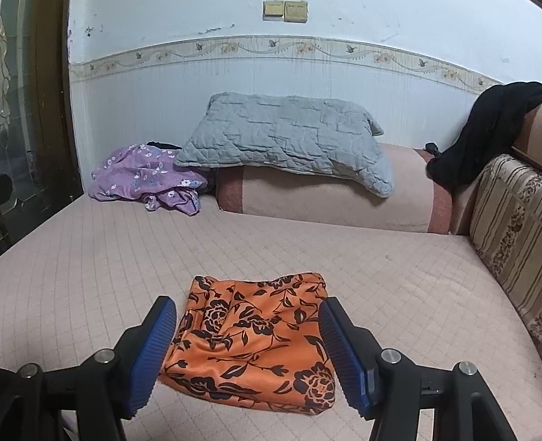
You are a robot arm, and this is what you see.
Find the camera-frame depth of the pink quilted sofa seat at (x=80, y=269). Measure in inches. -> The camera is 21.3 in from the pink quilted sofa seat at (x=80, y=269).
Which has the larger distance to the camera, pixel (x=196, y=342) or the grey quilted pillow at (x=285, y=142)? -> The grey quilted pillow at (x=285, y=142) is the farther one.
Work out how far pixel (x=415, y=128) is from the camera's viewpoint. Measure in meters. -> Its depth is about 0.990 m.
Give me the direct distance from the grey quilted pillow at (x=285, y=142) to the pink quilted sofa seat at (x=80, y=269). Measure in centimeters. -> Close to 63.7 cm.
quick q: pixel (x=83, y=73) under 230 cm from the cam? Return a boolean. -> true
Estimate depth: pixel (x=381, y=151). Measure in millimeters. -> Looks like 827 mm.
